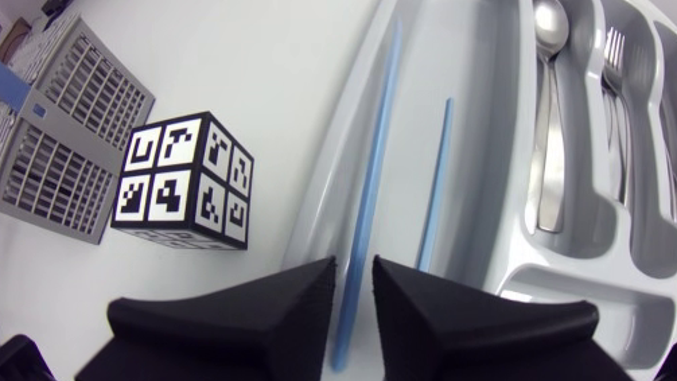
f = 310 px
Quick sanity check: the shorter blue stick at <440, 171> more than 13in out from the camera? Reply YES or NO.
NO.
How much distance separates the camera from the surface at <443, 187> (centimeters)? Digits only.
17
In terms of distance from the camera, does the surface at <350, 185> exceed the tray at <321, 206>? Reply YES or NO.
YES.
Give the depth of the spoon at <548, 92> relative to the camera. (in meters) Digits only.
0.17
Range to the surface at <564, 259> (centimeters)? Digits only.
10
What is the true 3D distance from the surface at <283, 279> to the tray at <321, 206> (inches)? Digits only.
2
